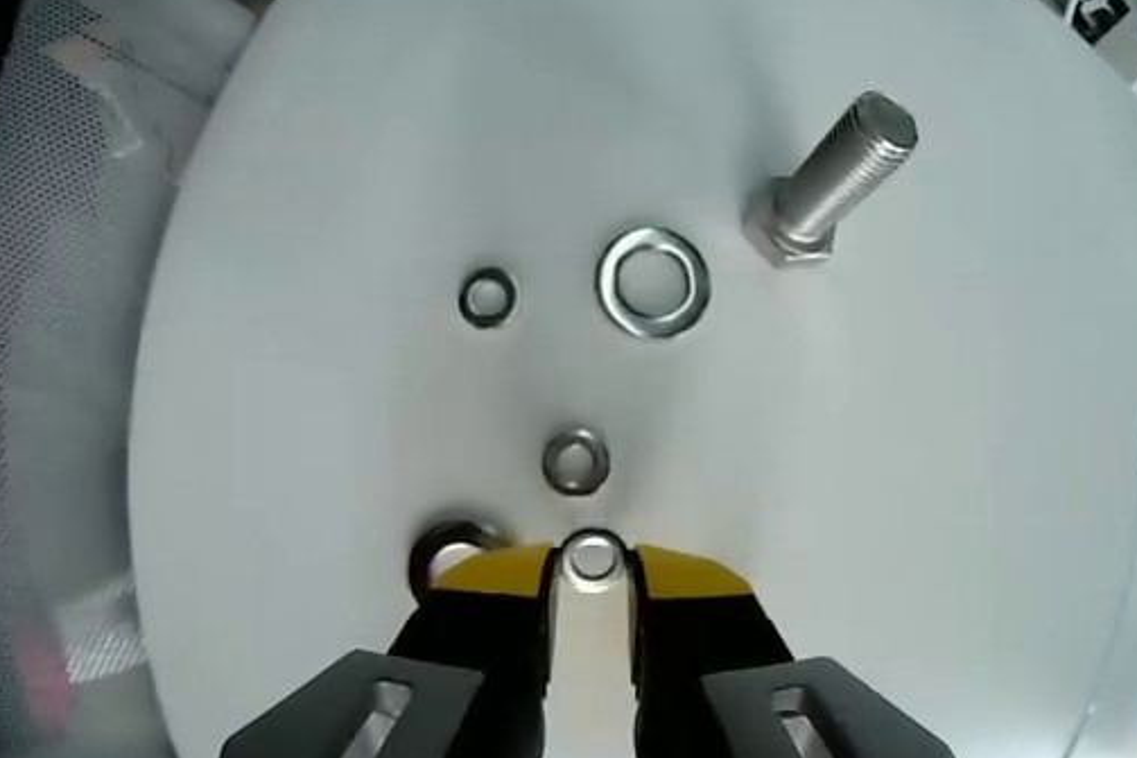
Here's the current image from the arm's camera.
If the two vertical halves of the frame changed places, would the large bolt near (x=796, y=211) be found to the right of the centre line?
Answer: no
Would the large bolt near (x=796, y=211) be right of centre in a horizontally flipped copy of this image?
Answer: no
